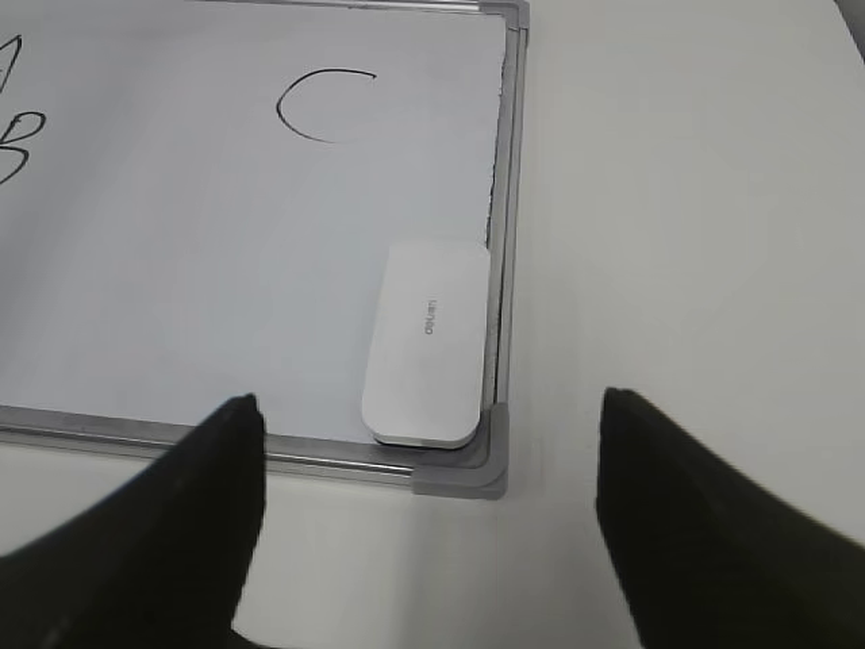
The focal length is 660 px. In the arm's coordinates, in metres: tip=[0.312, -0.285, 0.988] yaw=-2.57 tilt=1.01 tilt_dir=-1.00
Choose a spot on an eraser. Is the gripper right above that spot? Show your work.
Eraser: at (426, 345)
Where the gripper would land: (418, 617)
Offset right in the image ≈ 0.005 m
Offset up in the image ≈ 0.128 m
Image right, in the arm's axes = (cos(yaw), sin(yaw)) = (cos(-2.57), sin(-2.57)) = (-0.841, -0.541)
Image up, in the arm's axes = (-sin(yaw), cos(yaw)) = (0.541, -0.841)
Move = offset right · image right + offset up · image up = 0.005 · (-0.841, -0.541) + 0.128 · (0.541, -0.841) = (0.065, -0.110) m
Target = tip + move = (0.312, -0.285) + (0.065, -0.110) = (0.377, -0.395) m
Length of the move = √(0.065² + (-0.110)²) = 0.128 m
Lined up (within 0.02 m)? 0.128 ≥ 0.02, so no
